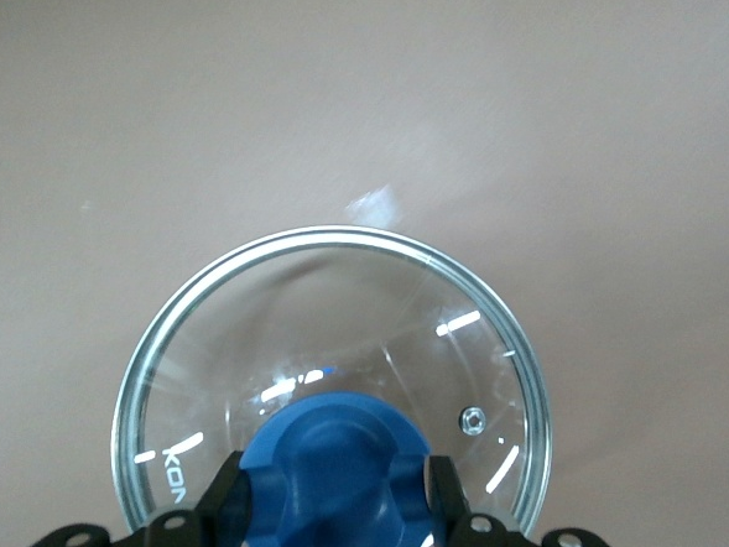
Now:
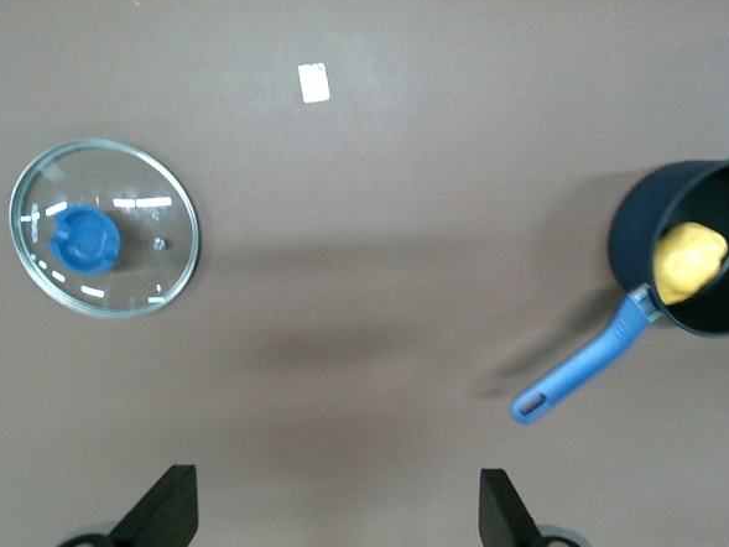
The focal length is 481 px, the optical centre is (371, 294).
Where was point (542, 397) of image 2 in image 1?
out of view
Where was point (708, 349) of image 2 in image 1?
out of view
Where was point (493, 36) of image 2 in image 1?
[651, 59]
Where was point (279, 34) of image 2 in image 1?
[315, 181]
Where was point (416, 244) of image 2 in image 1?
[632, 421]
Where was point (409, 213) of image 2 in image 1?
[604, 377]
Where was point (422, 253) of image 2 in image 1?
[646, 431]
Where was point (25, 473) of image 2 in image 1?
out of view
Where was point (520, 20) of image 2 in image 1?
[688, 17]
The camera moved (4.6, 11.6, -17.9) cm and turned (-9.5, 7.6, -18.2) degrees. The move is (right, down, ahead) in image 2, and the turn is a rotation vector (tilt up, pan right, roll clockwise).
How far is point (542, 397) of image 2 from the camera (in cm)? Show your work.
Same point in image 1: out of view, so can't triangulate
Estimated depth ~ 44.3 cm
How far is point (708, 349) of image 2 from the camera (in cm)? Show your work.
Same point in image 1: out of view, so can't triangulate
Estimated depth ~ 55.4 cm
